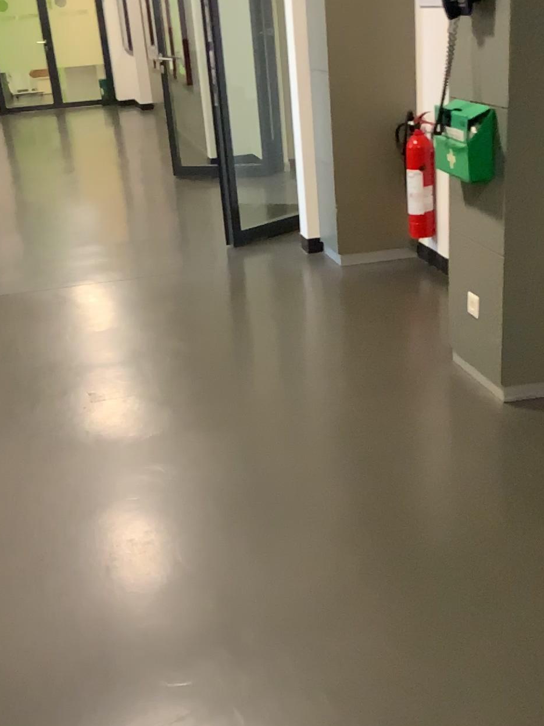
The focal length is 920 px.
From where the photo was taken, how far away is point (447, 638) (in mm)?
2248

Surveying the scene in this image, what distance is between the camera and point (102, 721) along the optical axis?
2.09 m

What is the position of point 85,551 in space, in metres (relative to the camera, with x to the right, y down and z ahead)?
(-0.56, 0.56, 2.77)

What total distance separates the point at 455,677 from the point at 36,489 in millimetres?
1628

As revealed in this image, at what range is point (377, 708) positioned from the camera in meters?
2.05

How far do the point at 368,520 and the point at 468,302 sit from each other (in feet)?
4.03

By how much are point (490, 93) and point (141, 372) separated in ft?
6.11

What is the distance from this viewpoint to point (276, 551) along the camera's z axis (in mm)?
2686

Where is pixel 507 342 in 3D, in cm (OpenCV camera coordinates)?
(87, -8, 338)

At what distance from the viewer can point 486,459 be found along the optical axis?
3083 millimetres

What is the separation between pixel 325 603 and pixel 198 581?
37cm

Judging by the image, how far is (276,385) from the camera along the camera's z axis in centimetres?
382

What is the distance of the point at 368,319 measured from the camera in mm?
4456

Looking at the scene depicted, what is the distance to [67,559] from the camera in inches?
108

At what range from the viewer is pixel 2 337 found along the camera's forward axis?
4.66m

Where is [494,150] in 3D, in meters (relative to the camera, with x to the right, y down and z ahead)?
(0.78, -0.74, 3.20)
